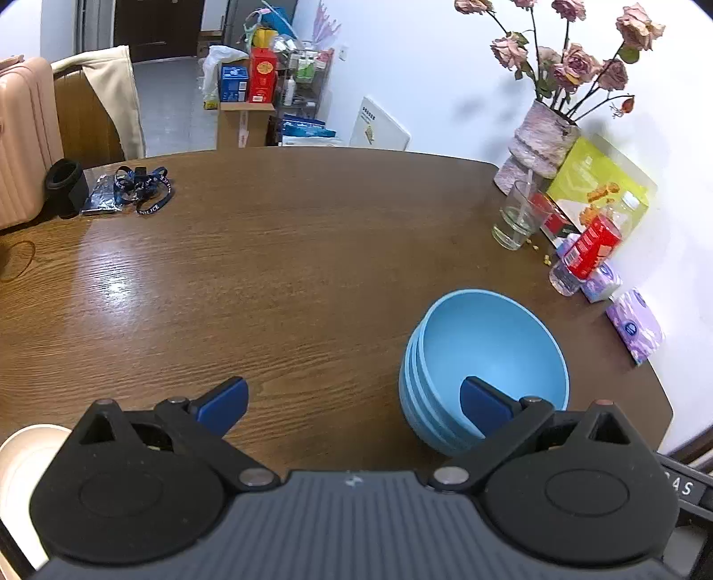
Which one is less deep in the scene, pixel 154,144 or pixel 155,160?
Pixel 155,160.
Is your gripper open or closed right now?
My gripper is open, with its two fingers spread wide apart.
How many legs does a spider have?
A spider has eight legs.
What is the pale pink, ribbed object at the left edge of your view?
A hard-shell suitcase
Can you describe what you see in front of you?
I see a dark brown wooden table with a blue round container near my gripper, a bottle with a red label, a glass and a vase of dusty pink flowers on the right, and a suitcase and a lanyard on the left.
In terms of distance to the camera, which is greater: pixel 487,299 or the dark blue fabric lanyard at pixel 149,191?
The dark blue fabric lanyard at pixel 149,191.
